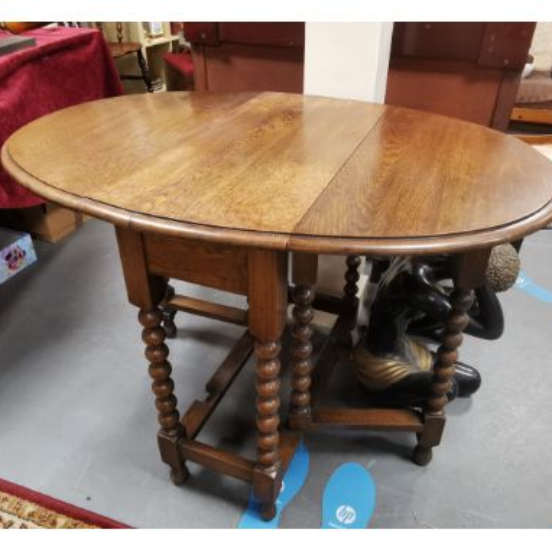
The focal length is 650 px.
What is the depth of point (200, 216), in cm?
130.2
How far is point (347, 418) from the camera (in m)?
1.869
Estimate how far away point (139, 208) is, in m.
1.323
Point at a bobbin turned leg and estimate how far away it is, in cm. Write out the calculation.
Pixel: (266, 369)
Opposite edges: (266, 253), (266, 519)
Span in pixels = 519 - 253 = 266 px
Physical span ~ 60.3 cm
Distance = focal length * physical span / span in pixels = 650 * 60.3 / 266 = 147.3 cm
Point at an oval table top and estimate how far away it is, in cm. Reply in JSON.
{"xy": [288, 171], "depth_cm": 150.2}
